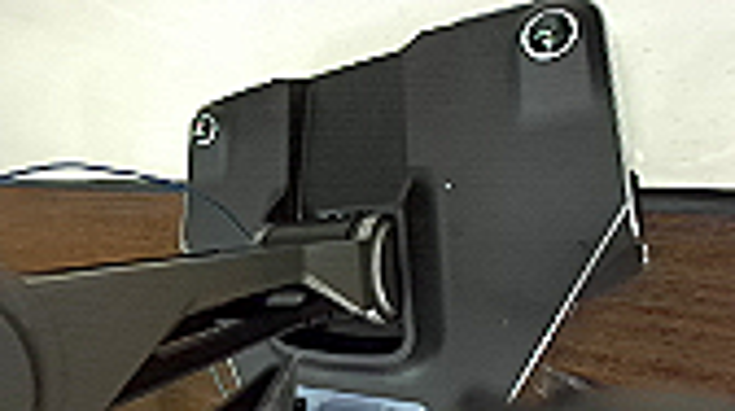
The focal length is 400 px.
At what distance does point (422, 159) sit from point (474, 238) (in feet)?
0.372

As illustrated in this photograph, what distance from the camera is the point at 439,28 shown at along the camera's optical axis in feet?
1.608

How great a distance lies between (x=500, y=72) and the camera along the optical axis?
1.481 ft

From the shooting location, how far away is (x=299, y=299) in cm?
35.8

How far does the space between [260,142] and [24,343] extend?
49.7cm

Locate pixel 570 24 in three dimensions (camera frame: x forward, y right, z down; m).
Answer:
(0.416, 0.215, -0.191)

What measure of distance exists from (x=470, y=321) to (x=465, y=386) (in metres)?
0.069

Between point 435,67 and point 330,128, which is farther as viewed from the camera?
point 330,128

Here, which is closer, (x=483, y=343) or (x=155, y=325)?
(x=155, y=325)

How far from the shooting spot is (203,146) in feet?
2.244

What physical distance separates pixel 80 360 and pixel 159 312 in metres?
0.037

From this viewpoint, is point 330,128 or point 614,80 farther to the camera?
point 330,128

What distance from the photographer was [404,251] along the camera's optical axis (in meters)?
0.434

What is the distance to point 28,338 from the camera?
0.153m

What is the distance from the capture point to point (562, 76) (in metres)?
0.422

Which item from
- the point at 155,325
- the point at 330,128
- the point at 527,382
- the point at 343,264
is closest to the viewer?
the point at 155,325

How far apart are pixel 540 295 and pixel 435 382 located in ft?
0.487

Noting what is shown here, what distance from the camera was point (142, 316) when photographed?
20.3 cm

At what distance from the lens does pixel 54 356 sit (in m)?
0.164

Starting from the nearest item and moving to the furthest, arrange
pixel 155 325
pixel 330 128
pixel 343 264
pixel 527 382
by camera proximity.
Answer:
pixel 155 325, pixel 343 264, pixel 527 382, pixel 330 128

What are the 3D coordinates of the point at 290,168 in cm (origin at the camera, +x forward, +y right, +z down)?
(59.4, -11.3, -5.6)

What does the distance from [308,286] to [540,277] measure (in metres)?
0.235

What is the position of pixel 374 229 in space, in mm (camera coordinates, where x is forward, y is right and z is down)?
(418, 8, 26)
